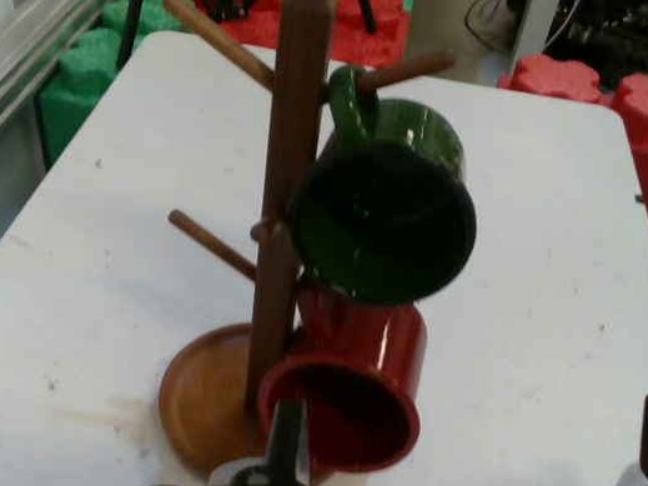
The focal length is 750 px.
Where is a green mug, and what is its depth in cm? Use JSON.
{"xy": [381, 213], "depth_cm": 43.8}
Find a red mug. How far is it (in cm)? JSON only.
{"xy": [351, 362], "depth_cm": 42.1}
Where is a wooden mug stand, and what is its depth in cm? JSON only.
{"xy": [212, 379], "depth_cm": 55.0}
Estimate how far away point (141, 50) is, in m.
0.92
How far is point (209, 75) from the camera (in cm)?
89.4
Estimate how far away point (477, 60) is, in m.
2.05
